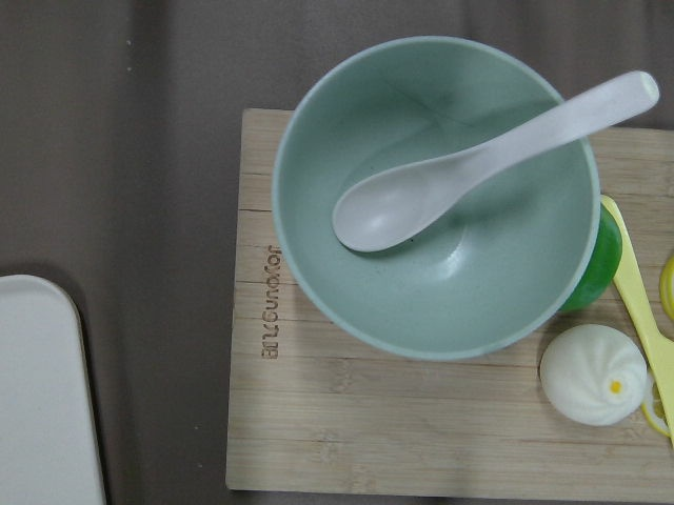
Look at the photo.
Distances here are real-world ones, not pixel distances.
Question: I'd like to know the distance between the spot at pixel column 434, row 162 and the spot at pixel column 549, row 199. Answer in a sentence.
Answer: distance from the spot at pixel column 434, row 162 to the spot at pixel column 549, row 199 is roughly 6 centimetres

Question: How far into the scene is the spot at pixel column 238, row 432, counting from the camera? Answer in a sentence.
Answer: In this image, the depth of the spot at pixel column 238, row 432 is roughly 31 centimetres.

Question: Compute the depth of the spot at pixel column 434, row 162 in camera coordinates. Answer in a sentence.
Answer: Measured from the camera, the spot at pixel column 434, row 162 is 23 centimetres away.

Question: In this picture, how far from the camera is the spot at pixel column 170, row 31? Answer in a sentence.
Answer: The estimated depth of the spot at pixel column 170, row 31 from the camera is 31 centimetres.

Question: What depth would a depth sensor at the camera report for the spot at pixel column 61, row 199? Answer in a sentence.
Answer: Judging by eye, the spot at pixel column 61, row 199 is 32 centimetres from the camera.

